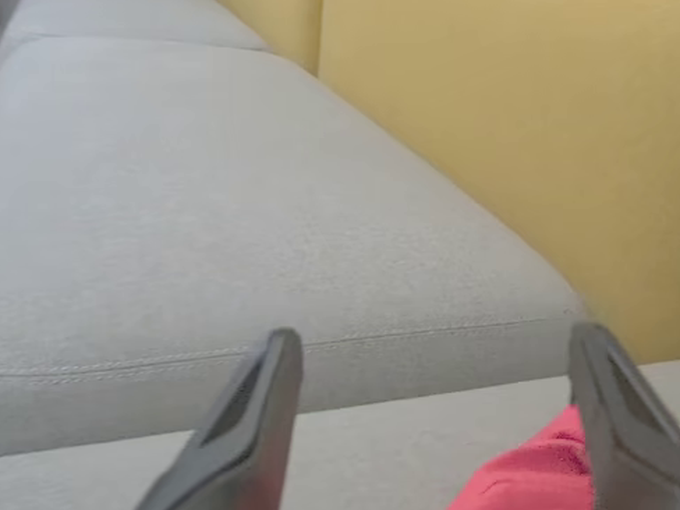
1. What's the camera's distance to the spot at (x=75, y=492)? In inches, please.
Looks like 12.5 in.
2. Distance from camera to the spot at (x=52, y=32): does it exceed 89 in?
no
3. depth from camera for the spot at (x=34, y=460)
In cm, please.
Around 34.4 cm.
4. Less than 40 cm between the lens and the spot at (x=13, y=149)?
no
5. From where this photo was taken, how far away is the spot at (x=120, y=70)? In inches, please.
43.4 in, roughly.
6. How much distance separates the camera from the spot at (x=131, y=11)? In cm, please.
That's 172.0 cm.
